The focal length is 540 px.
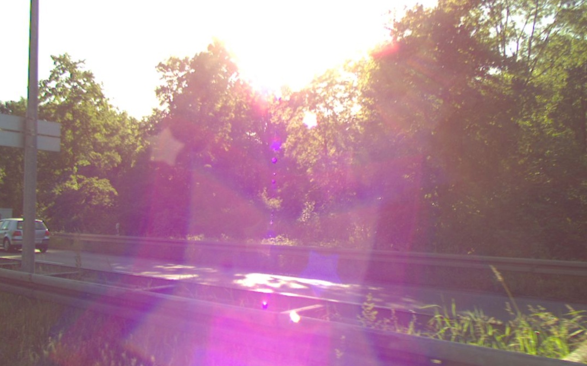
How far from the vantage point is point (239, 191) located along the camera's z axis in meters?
53.1

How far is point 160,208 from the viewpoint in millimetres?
28666

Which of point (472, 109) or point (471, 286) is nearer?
point (471, 286)

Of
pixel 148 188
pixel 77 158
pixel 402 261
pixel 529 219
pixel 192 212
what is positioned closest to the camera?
pixel 402 261

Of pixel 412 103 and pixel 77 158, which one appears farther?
pixel 77 158

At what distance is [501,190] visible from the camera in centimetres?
1593

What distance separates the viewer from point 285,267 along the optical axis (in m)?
16.6

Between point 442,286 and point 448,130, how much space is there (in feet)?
19.8

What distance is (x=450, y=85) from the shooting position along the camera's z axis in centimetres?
1772

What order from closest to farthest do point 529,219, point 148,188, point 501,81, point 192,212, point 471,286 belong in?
point 471,286 → point 529,219 → point 501,81 → point 192,212 → point 148,188

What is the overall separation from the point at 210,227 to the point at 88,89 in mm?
21142

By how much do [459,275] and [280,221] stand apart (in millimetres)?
12534

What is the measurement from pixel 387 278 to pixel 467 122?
20.0 feet

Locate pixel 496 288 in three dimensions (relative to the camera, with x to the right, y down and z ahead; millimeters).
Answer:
(4607, 2337, 12486)

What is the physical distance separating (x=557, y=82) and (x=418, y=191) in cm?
2597

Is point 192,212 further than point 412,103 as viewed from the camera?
Yes

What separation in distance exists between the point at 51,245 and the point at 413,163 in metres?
14.2

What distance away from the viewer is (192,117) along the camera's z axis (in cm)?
3288

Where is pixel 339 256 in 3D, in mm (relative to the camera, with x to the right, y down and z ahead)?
(1334, 2074, 15663)

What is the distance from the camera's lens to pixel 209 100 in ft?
109

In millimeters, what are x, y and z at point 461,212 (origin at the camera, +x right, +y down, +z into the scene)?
(5364, 922, 17625)

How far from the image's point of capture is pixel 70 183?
4179 centimetres

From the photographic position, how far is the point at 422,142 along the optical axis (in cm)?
1816
